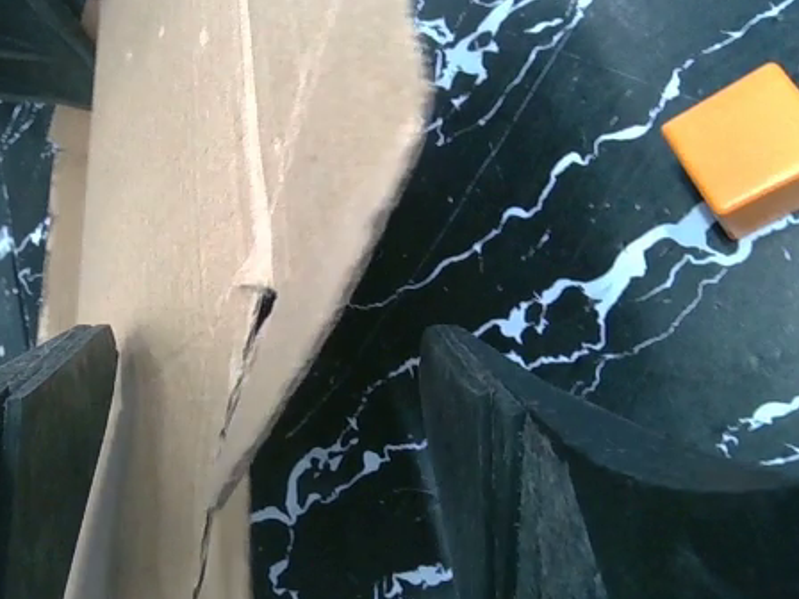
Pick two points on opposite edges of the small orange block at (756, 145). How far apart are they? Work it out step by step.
True size ≈ 3.6 cm
Endpoints: (723, 92), (796, 210)
Apparent size = sqrt((796 - 723)^2 + (210 - 92)^2) = 139 px
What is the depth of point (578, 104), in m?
0.223
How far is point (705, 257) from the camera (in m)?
0.193
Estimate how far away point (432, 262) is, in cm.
24.5
